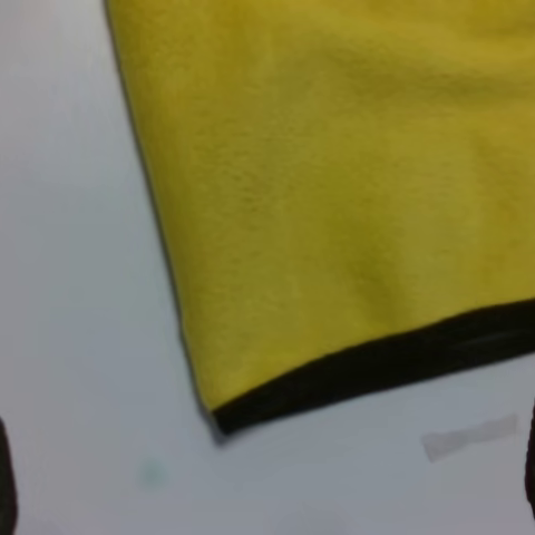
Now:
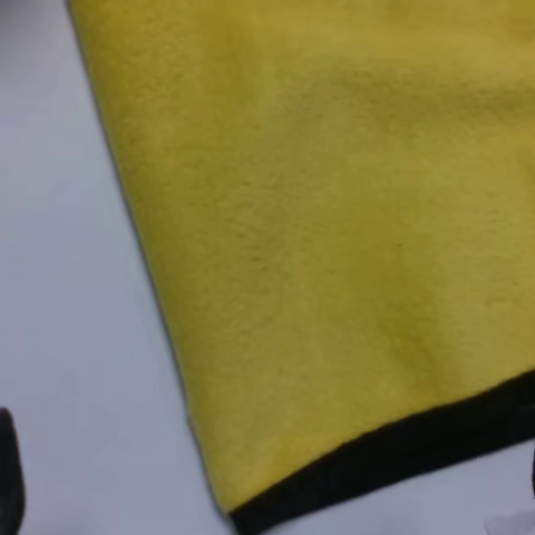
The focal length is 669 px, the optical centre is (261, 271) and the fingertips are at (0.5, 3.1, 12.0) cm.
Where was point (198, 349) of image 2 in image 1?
[195, 271]
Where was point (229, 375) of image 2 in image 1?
[220, 295]
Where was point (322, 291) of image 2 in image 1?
[301, 233]
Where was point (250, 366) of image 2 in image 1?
[238, 290]
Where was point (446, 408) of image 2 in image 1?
[396, 337]
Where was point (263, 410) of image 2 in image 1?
[246, 328]
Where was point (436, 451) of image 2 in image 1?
[386, 375]
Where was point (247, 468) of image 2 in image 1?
[231, 374]
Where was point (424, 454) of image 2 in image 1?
[376, 376]
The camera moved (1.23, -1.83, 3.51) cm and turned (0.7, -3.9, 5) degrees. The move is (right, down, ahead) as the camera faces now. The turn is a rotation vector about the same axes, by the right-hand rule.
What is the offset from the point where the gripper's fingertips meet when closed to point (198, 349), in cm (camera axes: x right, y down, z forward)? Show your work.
In image 1: (195, 271)
Lens distortion: small
With the camera's turn undone = (195, 271) rotated by (-0.7, 3.9, -5) degrees = (241, 283)
Parallax in y = 283 - 349 = -66 px
Pixels from centre = 283 - 271 = 12 px
Depth = (focal length * move down - pixels from centre * move ahead) / parallax = (669 * (-1.83) - 12 * 3.51) / (-66) = (-1224.27 - 42.12) / (-66) = -1266.39 / (-66) = 19.2 cm
Right of the camera = (x - centre x) * depth / focal length = (198 - 261) * 19.2 / 669 = -1.8 cm
Down from the camera = (y - centre y) * depth / focal length = (349 - 271) * 19.2 / 669 = 2.2 cm
From the fingertips = (right, down, depth) - fingertips = (-1.8, 2.2, 19.2) - (0.5, 3.1, 12.0) = (-2.3, -0.9, 7.2) cm
Would closing now pinch that exact spot? no
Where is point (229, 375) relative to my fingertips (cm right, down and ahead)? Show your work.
In image 1: (220, 295)
Lens distortion: small
With the camera's turn undone = (220, 295) rotated by (-0.7, 3.9, -5) degrees = (268, 305)
Parallax in y = 305 - 375 = -70 px
Pixels from centre = 305 - 271 = 34 px
Depth = (focal length * move down - pixels from centre * move ahead) / parallax = (669 * (-1.83) - 34 * 3.51) / (-70) = (-1224.27 - 119.34) / (-70) = -1343.61 / (-70) = 19.2 cm
Right of the camera = (x - centre x) * depth / focal length = (229 - 261) * 19.2 / 669 = -0.9 cm
Down from the camera = (y - centre y) * depth / focal length = (375 - 271) * 19.2 / 669 = 3.0 cm
From the fingertips = (right, down, depth) - fingertips = (-0.9, 3.0, 19.2) - (0.5, 3.1, 12.0) = (-1.4, -0.1, 7.2) cm
Would closing now pinch that exact spot? no
